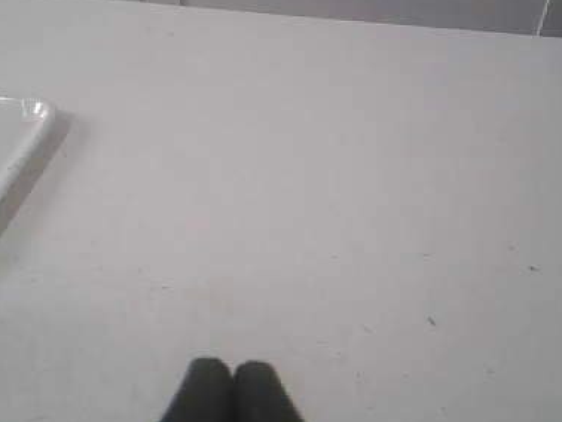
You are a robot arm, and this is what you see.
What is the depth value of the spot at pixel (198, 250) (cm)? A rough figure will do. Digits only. 40
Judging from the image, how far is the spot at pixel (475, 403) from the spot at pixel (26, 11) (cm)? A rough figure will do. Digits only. 54
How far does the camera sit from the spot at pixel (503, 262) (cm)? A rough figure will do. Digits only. 41
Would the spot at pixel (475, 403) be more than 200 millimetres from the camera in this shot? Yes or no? Yes
